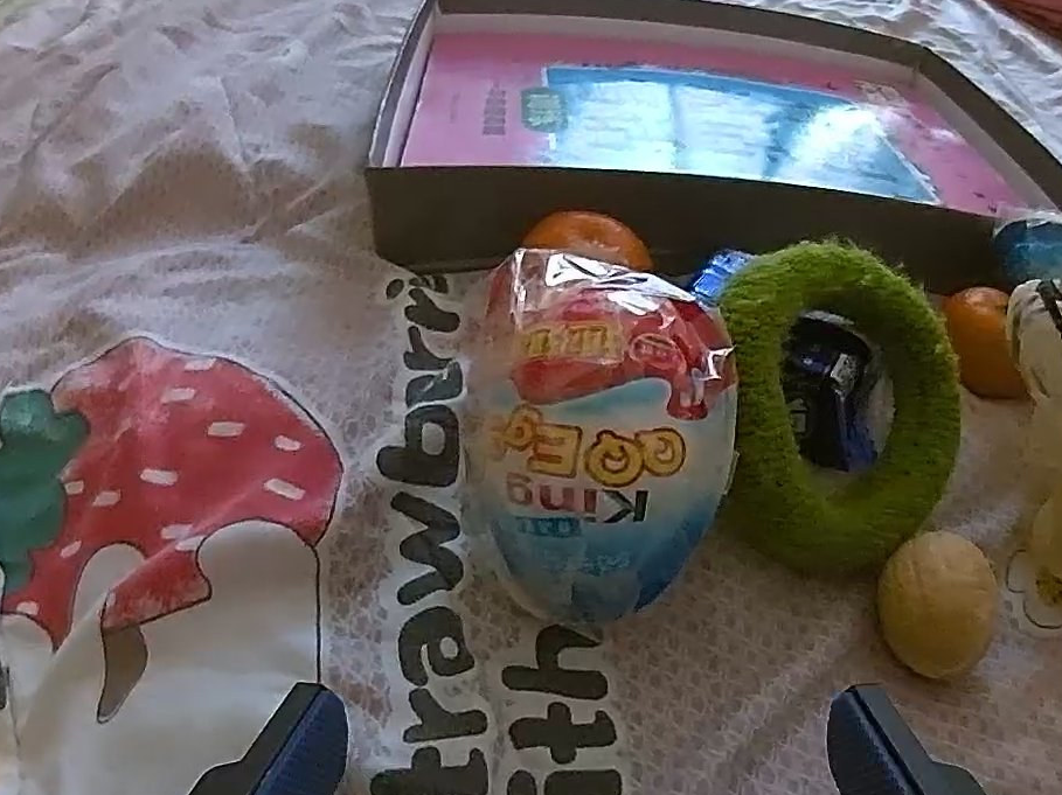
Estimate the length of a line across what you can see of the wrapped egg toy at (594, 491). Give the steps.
True span ~ 7.3 cm
Endpoints: (588, 624), (606, 264)
Span in pixels = sqrt((606 - 588)**2 + (624 - 264)**2) = 360 px
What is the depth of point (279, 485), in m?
0.149
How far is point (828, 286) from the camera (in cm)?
16.0
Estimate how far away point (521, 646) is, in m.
0.149
